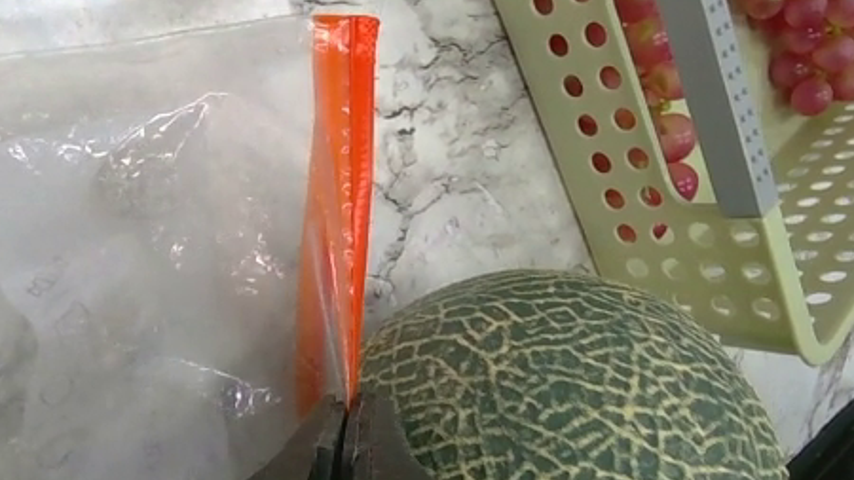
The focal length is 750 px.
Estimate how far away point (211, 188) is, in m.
0.199
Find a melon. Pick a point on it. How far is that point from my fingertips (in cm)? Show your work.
Where the fingertips would meet: pixel (350, 412), depth: about 14.9 cm
Melon: pixel (566, 403), depth: about 13.9 cm
Forward = object depth - fingertip depth = 13.9 - 14.9 = -1.0 cm
Right of the fingertips: about 4.1 cm
Down from the fingertips: about -0.3 cm
Straight-line distance = sqrt(forward^2 + right^2 + down^2) = sqrt((-1.0)^2 + 4.1^2 + (-0.3)^2) = 4.2 cm
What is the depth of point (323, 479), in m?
0.100
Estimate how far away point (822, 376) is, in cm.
43.5
